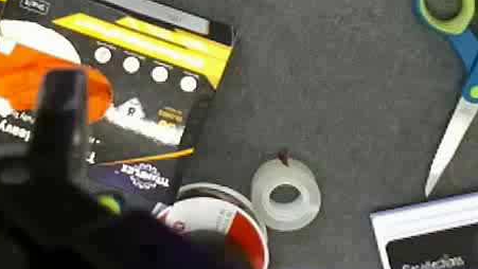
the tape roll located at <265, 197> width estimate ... 0.054 meters
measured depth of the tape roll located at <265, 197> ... 0.615 meters
